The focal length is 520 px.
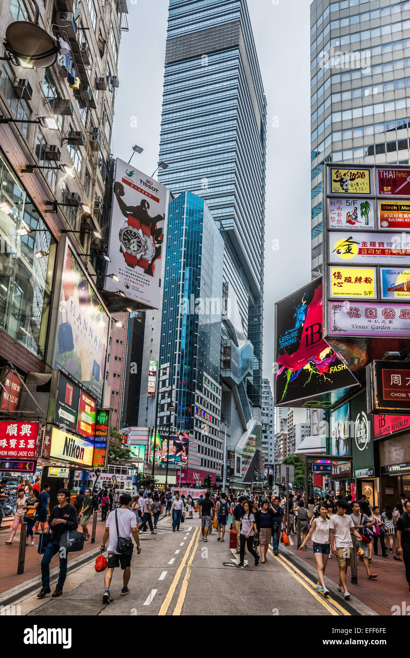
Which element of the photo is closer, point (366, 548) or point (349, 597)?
point (349, 597)

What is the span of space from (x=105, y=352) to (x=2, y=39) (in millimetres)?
18780

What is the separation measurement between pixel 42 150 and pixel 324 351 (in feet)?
63.7

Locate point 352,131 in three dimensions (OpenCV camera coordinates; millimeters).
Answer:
(16417, -22039, 58531)

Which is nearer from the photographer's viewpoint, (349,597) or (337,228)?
(349,597)

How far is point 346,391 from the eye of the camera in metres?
29.8

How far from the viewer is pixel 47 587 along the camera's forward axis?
350 inches

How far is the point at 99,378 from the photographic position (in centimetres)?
2884

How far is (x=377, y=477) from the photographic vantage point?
25797 millimetres

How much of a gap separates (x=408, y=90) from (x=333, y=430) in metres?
39.1

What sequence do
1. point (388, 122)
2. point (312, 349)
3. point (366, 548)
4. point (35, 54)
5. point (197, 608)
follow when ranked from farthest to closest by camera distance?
point (388, 122) → point (312, 349) → point (366, 548) → point (35, 54) → point (197, 608)

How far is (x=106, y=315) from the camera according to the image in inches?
1198

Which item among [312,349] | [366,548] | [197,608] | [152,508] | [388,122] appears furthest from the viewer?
[388,122]

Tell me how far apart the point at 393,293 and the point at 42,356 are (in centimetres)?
1256

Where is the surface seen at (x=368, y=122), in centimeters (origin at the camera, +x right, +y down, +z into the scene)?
(1785, -2259, 5738)

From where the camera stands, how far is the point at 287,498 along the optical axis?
2480cm

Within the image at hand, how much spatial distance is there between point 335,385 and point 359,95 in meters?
42.9

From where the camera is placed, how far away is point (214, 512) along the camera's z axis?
28.8 meters

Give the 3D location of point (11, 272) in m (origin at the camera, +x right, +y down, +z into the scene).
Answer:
(-5.56, -1.62, 15.02)

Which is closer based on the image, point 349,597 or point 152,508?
point 349,597

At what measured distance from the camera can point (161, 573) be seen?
12.1m

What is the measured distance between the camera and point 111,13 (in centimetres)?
3253
